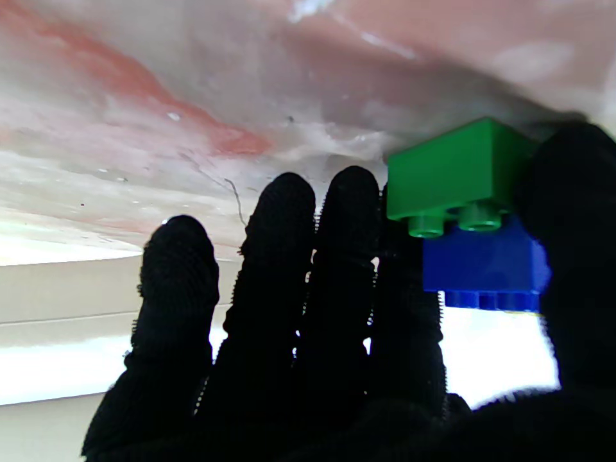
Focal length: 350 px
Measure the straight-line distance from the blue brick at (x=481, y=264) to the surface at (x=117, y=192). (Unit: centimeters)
Best guess: 15.4 centimeters.
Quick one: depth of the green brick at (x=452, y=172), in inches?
Its depth is about 3.3 inches.
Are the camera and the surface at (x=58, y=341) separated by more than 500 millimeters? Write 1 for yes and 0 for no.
0
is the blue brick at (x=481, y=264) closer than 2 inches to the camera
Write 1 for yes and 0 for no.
0
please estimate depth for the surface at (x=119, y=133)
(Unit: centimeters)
10.4 centimeters.
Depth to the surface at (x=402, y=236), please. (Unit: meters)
I'd estimate 0.108 meters.
